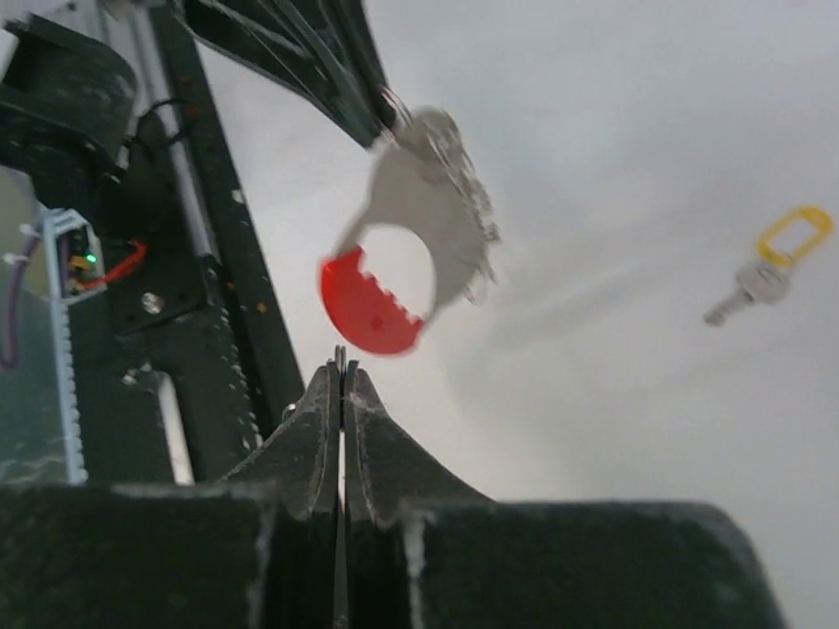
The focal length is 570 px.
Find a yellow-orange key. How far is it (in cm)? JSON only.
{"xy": [781, 254], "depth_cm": 33.4}
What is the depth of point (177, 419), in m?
0.365
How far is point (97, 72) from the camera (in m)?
0.330
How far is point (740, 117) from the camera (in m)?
0.377
